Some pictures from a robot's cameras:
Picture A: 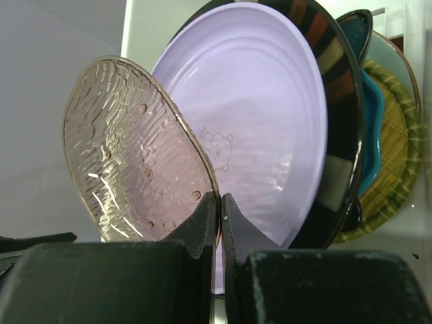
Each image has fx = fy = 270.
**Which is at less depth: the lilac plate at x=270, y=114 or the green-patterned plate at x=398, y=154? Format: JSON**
{"answer": "lilac plate"}

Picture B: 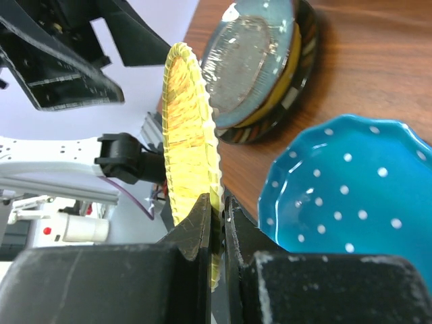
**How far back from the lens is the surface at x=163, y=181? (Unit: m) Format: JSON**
{"answer_m": 0.576}

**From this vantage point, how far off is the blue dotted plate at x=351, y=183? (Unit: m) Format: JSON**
{"answer_m": 0.253}

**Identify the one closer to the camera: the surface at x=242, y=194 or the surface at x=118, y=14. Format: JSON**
{"answer": "surface at x=118, y=14"}

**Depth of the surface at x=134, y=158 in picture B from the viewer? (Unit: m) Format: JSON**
{"answer_m": 0.509}

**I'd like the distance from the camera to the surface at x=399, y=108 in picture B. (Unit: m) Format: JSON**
{"answer_m": 0.241}

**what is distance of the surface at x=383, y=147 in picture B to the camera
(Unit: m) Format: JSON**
{"answer_m": 0.235}

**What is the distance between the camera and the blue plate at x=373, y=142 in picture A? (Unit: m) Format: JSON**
{"answer_m": 0.187}

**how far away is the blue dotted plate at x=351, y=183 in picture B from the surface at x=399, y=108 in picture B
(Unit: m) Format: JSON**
{"answer_m": 0.081}

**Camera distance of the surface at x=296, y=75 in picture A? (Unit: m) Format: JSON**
{"answer_m": 0.152}

